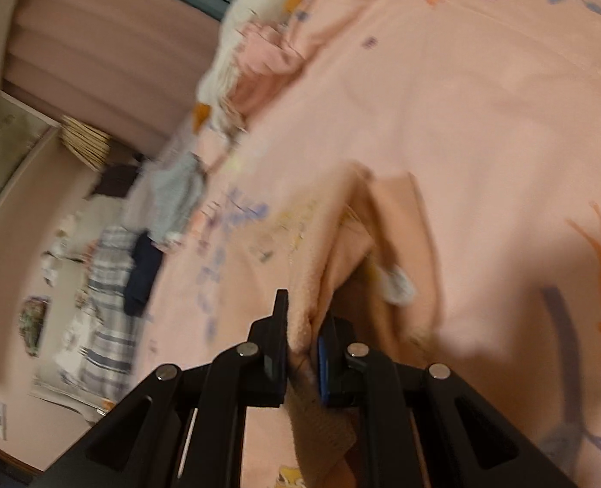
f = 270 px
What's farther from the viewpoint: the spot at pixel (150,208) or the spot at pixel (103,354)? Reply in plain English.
Comparing how far the spot at pixel (150,208) and the spot at pixel (103,354) are from the camera, the farther is the spot at pixel (150,208).
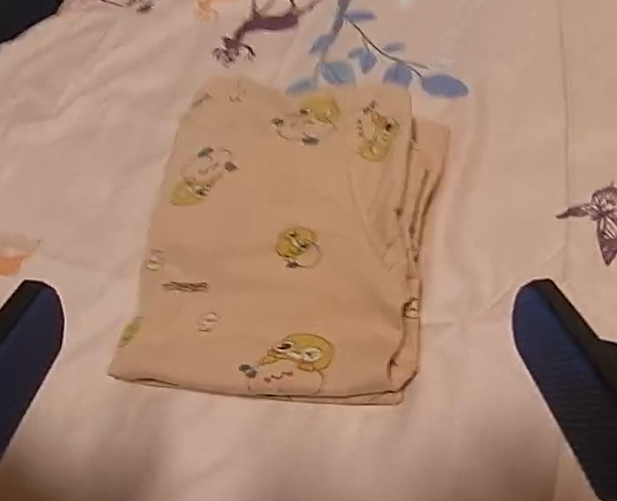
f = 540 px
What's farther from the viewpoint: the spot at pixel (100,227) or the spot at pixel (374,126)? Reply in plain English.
Comparing how far the spot at pixel (100,227) and the spot at pixel (374,126) are from the camera, the farther is the spot at pixel (100,227).
